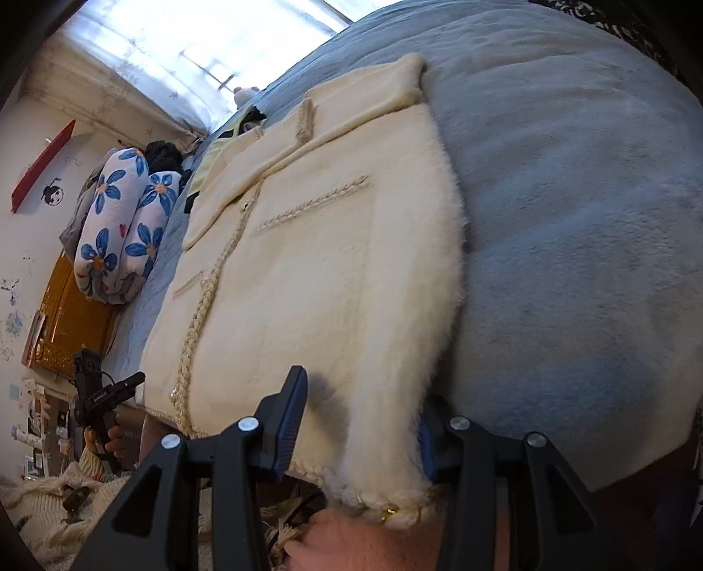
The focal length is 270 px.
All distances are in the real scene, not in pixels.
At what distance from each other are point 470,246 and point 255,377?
14.9 centimetres

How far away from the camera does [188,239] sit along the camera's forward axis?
1.626 ft

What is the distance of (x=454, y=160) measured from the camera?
0.166m

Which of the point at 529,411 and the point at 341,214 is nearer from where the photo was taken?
the point at 529,411

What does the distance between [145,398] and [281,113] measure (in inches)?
26.41

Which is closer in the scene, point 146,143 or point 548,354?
point 548,354

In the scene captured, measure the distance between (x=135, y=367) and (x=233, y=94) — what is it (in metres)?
1.528

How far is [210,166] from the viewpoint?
59.6cm

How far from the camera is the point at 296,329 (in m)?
0.157

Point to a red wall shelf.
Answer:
(42,164)

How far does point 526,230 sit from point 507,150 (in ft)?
0.247

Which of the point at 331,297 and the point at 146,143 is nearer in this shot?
the point at 331,297

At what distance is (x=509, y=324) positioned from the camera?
10.2 centimetres

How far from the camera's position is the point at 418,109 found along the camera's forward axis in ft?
0.714

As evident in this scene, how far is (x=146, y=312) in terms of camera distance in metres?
0.582

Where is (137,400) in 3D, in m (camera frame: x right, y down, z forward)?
(-0.379, 0.172, 0.340)

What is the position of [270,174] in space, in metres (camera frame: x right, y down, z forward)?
(-0.119, -0.189, 0.349)

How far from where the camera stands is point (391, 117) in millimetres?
231
